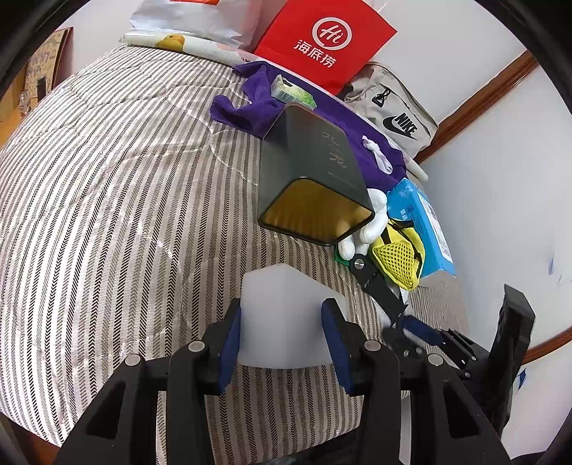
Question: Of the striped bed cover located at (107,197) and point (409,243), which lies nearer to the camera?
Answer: The striped bed cover located at (107,197).

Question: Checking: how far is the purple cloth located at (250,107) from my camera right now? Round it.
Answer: About 0.19 m.

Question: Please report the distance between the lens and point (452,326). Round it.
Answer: About 0.34 m.

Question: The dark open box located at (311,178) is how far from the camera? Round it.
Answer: About 0.13 m.

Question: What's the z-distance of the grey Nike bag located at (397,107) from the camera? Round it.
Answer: About 0.43 m.

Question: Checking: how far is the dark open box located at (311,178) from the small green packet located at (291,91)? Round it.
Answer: About 0.25 m.

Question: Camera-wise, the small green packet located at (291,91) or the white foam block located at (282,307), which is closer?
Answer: The white foam block.

